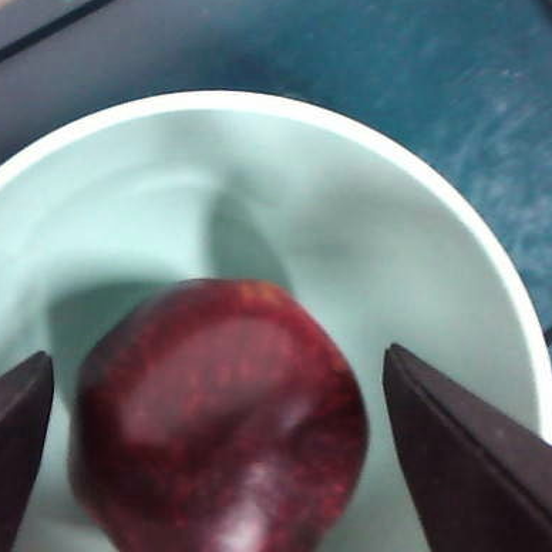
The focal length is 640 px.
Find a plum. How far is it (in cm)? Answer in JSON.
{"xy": [224, 431], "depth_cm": 10.6}
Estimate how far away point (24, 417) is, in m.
0.106
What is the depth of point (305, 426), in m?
0.109
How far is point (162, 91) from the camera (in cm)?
17.6
